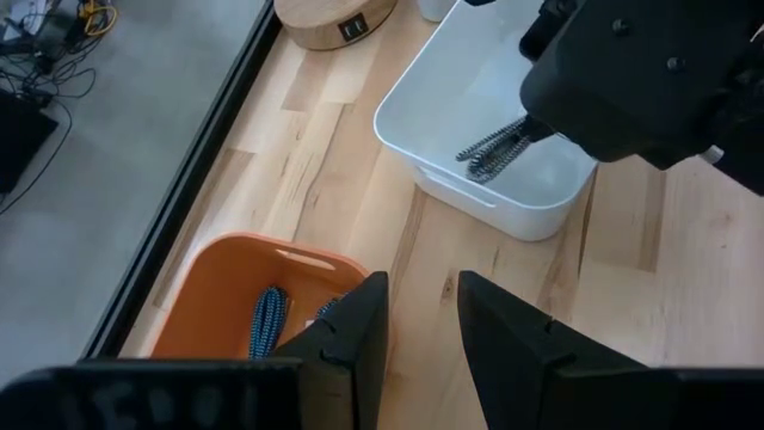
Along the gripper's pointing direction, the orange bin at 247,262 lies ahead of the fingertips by 16 cm.
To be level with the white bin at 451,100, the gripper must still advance 24 cm.
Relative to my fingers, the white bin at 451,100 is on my right.
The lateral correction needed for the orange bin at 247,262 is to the left.
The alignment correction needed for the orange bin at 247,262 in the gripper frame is 11 cm left and 7 cm down.
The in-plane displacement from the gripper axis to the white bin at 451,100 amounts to 4 cm right and 4 cm up.
